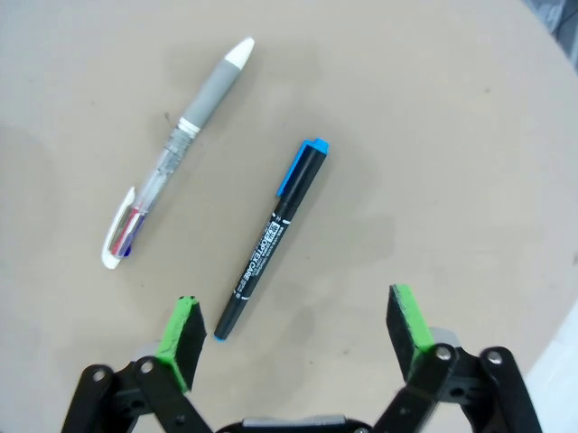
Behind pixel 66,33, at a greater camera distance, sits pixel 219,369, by 85mm.
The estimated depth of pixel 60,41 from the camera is 124mm.
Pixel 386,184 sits 186mm from the camera.
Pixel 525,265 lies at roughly 238mm from the camera.
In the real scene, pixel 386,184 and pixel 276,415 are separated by 198mm, point to point.
